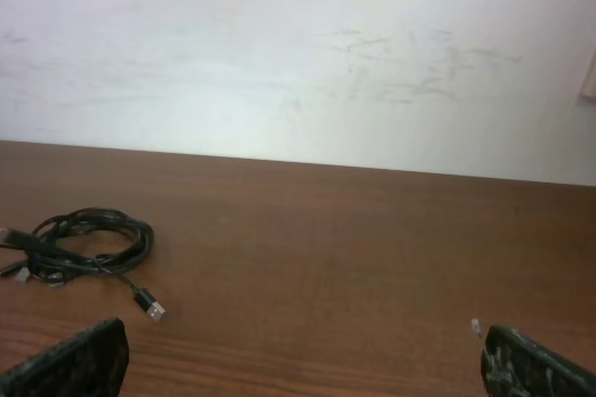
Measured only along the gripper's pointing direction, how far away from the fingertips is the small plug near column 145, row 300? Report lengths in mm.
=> 189
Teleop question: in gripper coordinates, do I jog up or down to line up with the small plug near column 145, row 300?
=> down
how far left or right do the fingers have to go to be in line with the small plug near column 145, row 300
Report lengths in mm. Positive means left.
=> 146
